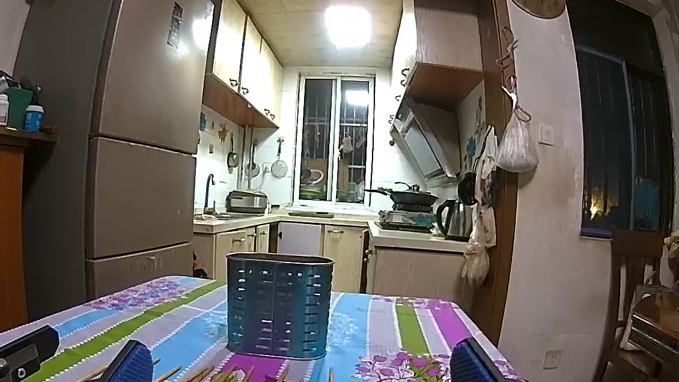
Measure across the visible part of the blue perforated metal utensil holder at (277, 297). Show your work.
Actual span ≈ 14.3 cm
Opposite edges: (228, 302), (328, 309)
Apparent span = √((328 − 228)² + (309 − 302)²) = 100 px
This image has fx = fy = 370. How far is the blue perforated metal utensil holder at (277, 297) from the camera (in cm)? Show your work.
Depth = focal length × actual span / apparent span = 370 × 14.3 / 100 = 52.9 cm
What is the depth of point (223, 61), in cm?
212.2
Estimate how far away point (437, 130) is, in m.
2.213
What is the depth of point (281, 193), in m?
3.731
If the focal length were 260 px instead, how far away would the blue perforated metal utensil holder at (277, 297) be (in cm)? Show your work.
Depth = focal length × actual span / apparent span = 260 × 14.3 / 100 = 37.2 cm
